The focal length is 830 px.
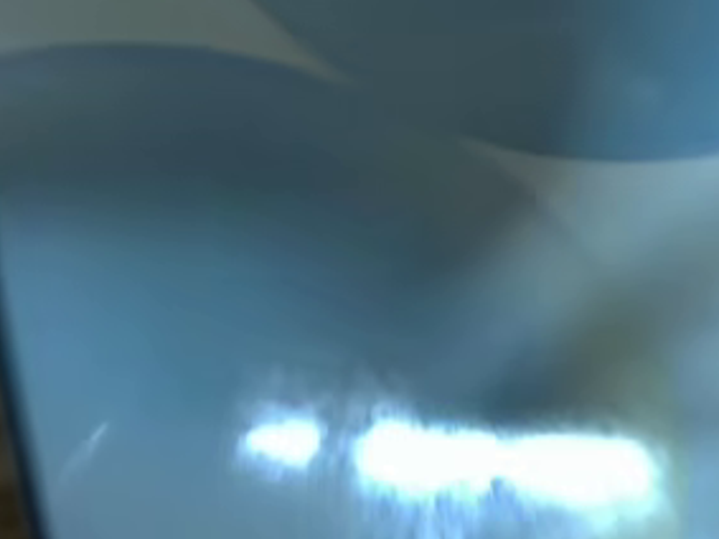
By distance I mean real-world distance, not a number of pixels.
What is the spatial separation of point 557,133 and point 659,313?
2.1 cm

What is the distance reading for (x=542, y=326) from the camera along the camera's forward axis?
0.258 ft

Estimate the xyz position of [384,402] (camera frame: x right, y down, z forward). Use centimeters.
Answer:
(0.3, 1.4, 8.3)

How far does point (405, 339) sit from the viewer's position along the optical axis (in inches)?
3.15

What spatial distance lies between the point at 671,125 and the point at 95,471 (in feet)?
0.221

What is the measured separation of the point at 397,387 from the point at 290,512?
2.0cm

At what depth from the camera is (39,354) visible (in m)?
0.083

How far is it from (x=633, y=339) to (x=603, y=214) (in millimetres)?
14

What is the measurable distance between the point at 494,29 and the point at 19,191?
44 millimetres

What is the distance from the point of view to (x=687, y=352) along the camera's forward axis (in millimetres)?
80

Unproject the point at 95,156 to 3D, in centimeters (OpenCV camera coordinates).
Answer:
(-2.3, -1.0, 7.4)

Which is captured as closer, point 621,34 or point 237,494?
point 621,34

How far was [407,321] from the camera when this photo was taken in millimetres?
79

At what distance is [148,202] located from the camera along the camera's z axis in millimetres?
75

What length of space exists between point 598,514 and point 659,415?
0.045 feet

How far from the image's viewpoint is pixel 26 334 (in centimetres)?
8.2

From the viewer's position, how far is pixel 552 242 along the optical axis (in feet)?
0.246

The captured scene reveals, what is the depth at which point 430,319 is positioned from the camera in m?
0.079

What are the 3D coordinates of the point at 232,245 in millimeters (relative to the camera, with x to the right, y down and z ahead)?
(-12, -2, 77)

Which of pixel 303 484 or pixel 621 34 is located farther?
pixel 303 484
